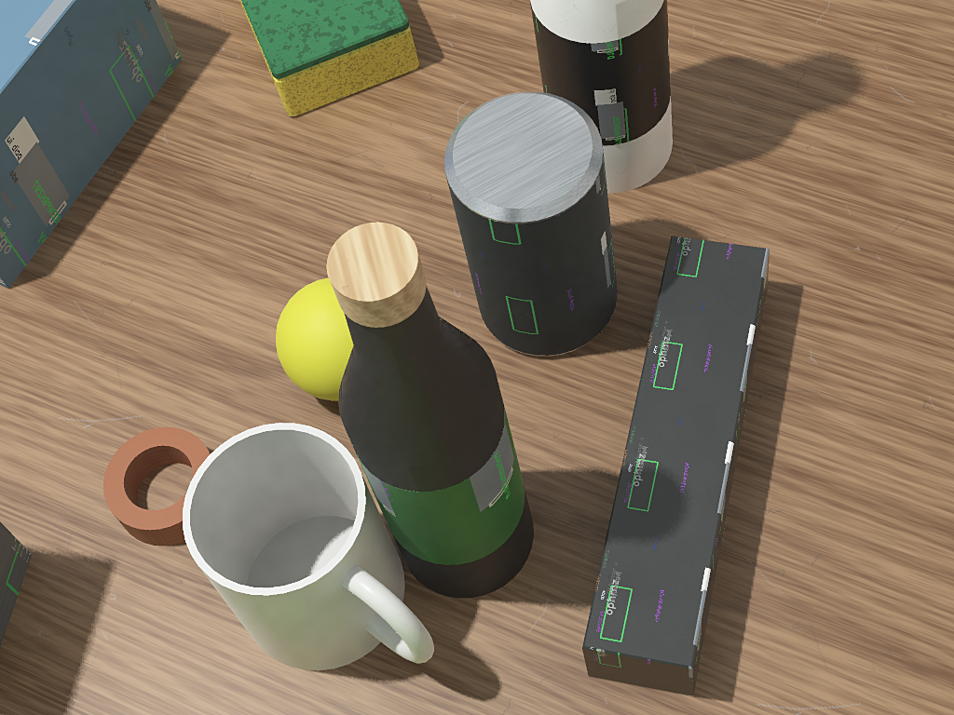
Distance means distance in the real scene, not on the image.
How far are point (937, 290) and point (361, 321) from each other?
336 mm

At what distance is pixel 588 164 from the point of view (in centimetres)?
67.2

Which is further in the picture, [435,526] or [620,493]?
[620,493]

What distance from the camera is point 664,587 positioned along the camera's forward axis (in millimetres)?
670

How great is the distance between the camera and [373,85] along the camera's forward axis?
0.858m

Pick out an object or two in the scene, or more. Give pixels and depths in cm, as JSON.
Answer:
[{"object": "bottle", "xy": [427, 421], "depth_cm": 58.5}]

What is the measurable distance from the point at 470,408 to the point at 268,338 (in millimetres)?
226

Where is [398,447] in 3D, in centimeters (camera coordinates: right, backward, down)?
(-2.8, -59.3, 3.2)

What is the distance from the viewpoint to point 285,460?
689 millimetres

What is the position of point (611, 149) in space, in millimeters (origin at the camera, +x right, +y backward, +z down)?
(64, -778, -98)

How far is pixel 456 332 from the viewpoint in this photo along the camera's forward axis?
594 mm

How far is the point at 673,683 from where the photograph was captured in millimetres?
676

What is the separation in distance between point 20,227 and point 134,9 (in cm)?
12.4

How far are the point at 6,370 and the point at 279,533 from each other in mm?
171

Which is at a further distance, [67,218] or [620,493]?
[67,218]

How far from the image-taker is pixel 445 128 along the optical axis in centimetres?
84.2

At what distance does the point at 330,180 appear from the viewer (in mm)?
835
